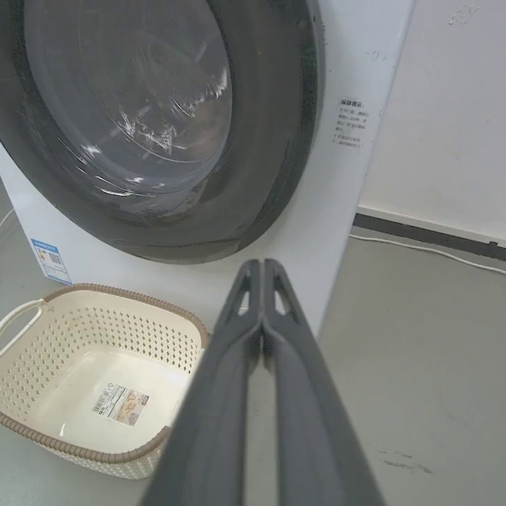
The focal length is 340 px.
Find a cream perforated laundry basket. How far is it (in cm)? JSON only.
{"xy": [81, 385], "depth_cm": 60.2}
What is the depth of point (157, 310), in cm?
57.6
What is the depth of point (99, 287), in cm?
58.7
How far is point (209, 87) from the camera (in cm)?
40.0
